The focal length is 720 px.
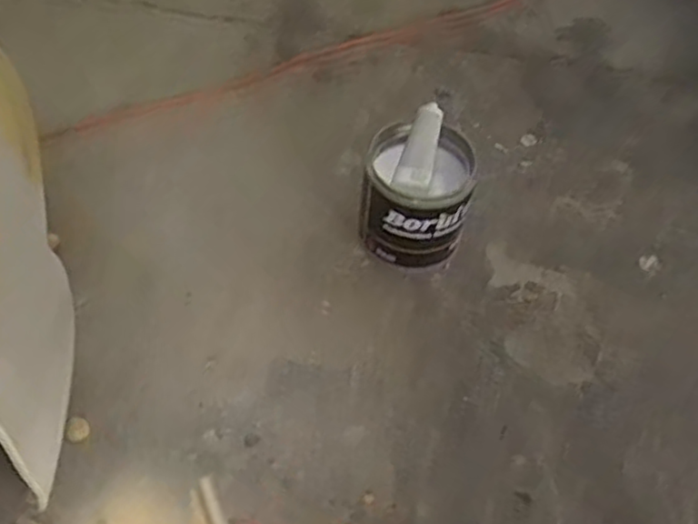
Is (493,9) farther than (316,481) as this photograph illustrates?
Yes

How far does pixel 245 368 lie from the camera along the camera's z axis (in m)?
0.93

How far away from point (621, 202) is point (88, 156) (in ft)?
2.65

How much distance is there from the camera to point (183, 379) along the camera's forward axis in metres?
0.92

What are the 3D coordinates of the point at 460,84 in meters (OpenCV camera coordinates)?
(0.194, -0.309, 1.254)

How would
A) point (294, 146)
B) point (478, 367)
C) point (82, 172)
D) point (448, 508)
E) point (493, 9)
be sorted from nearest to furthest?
1. point (448, 508)
2. point (478, 367)
3. point (82, 172)
4. point (294, 146)
5. point (493, 9)

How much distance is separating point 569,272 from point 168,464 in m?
0.62

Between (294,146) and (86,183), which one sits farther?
(294,146)

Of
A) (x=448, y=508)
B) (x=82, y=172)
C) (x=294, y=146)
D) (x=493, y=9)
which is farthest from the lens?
(x=493, y=9)

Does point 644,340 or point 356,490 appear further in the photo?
point 644,340

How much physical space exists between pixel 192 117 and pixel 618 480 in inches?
31.48

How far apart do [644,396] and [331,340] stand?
16.38 inches

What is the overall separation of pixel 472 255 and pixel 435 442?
35.1cm

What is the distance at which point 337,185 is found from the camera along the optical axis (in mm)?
1164

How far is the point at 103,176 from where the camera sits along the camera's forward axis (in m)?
1.11

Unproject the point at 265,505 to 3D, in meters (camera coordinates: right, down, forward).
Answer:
(-0.094, 0.275, 0.815)

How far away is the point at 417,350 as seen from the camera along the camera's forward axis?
3.050 ft

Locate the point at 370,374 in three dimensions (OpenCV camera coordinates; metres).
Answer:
(0.027, 0.142, 0.912)

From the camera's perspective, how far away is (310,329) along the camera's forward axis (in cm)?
94.7

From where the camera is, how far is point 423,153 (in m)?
0.99

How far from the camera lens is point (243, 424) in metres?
0.88

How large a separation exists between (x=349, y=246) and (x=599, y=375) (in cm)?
39.1

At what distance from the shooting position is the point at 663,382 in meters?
0.96
